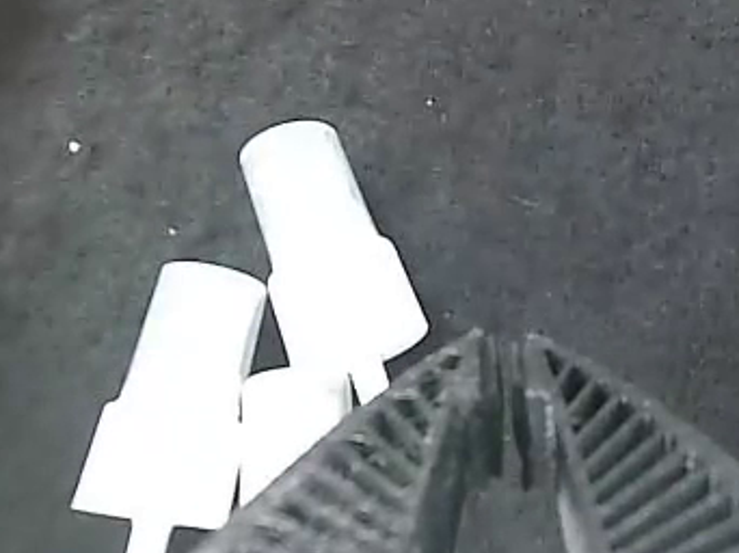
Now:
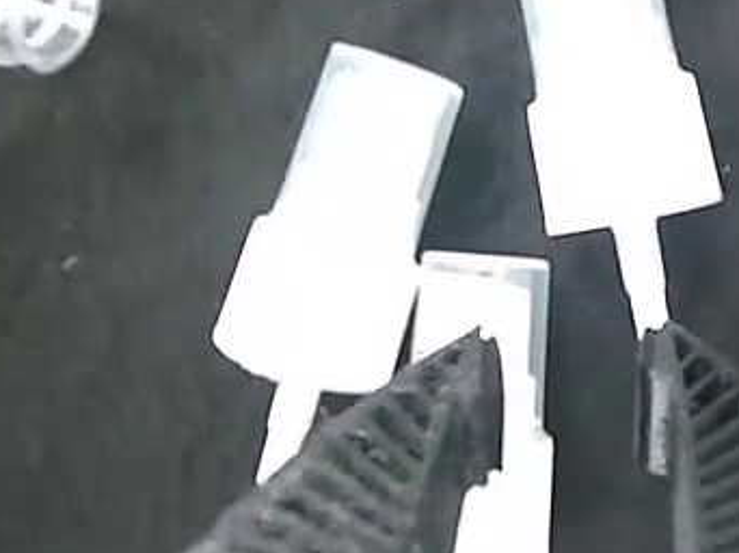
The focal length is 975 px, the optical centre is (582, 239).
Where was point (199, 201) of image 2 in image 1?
[25, 423]
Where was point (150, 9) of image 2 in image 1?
out of view
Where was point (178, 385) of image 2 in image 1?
out of view
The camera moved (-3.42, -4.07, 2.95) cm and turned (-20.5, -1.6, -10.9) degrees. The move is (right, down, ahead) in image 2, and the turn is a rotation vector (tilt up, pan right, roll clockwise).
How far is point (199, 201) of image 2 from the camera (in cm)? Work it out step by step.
In image 1: (25, 423)
Lens distortion: small
Without the rotation = (25, 423) rotated by (20.5, 1.6, 10.9) degrees = (61, -35)
Disparity in y = -35 - 201 = -236 px
Pixels from centre = -35 - 239 = -274 px
Depth = (focal length * move down - pixels from centre * move ahead) / disparity = (975 * (-4.07) - (-274) * 2.95) / (-236) = (-3968.25 - (-808.3)) / (-236) = -3159.95 / (-236) = 13.4 cm
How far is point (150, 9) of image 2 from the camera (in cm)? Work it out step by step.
In image 1: out of view, so can't triangulate
Estimated depth ≈ 13.2 cm
